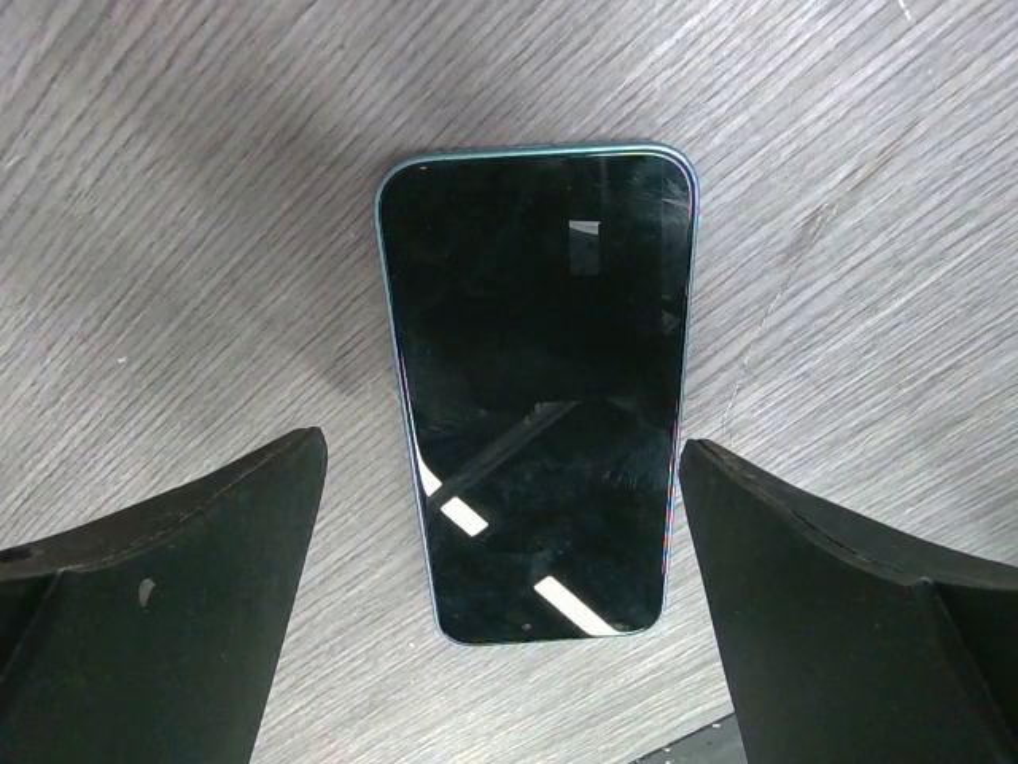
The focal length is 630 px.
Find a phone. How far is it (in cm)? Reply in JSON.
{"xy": [538, 263], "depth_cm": 14.1}
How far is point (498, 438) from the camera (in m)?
0.161
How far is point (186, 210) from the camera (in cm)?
14.0
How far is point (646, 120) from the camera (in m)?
0.134
